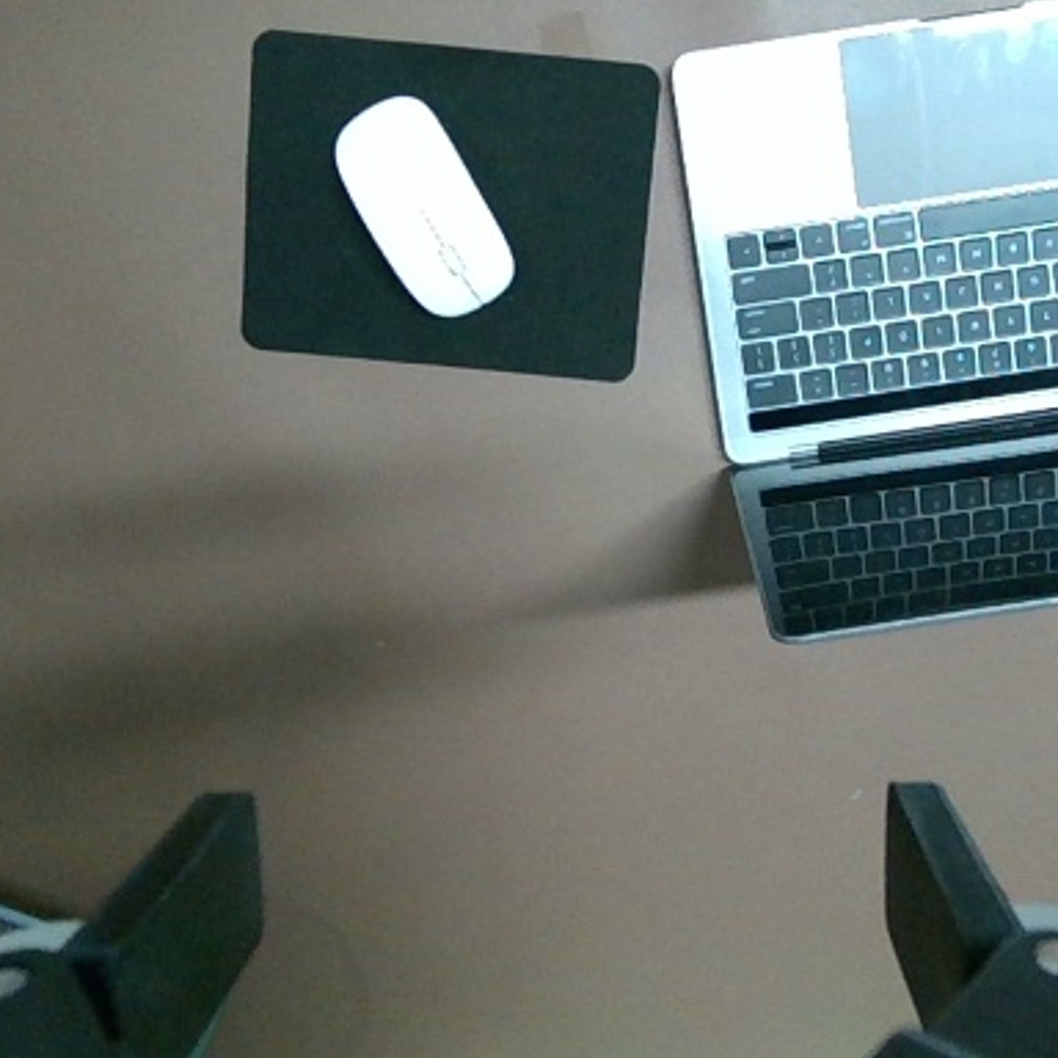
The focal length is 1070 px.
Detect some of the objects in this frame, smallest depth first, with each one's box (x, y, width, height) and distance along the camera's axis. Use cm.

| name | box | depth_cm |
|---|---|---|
| white computer mouse | [333, 96, 182, 221] | 52.4 |
| black mouse pad | [242, 30, 416, 350] | 54.3 |

